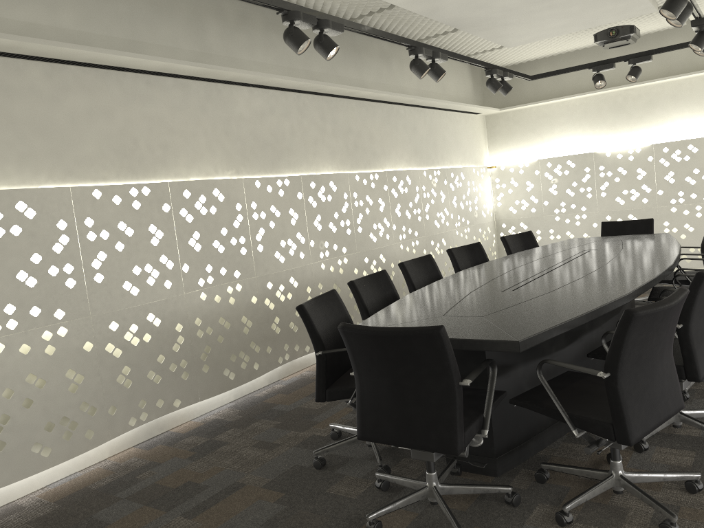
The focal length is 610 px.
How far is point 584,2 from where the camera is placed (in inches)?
137

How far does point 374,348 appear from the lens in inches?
82.6

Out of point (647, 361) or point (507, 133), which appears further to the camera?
point (507, 133)

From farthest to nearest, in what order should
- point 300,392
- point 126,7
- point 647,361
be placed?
point 300,392
point 126,7
point 647,361

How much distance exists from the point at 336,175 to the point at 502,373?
8.68 feet

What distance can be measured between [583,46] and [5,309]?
585cm

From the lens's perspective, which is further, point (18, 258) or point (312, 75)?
point (312, 75)

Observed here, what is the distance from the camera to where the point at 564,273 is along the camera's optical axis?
10.9 feet

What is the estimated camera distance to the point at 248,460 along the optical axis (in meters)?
2.95

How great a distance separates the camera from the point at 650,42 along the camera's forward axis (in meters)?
6.31

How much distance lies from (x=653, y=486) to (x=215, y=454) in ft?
6.49

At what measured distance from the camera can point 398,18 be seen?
456cm

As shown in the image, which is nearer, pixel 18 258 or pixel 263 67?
pixel 18 258

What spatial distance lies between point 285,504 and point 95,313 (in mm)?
1407

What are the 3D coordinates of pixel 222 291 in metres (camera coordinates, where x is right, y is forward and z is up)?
(-0.81, 3.82, -0.17)

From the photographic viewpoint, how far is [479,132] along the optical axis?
23.8 feet

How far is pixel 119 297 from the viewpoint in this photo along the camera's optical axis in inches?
125

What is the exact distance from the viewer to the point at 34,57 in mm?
2876

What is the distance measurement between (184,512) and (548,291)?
1881 millimetres

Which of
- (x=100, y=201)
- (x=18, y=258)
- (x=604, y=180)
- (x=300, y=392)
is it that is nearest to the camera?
(x=18, y=258)

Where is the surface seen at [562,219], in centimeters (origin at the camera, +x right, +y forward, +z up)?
(241, 696, 51)

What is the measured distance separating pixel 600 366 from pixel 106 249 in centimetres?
262

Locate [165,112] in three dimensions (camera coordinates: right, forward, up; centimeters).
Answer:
(-109, 356, 88)
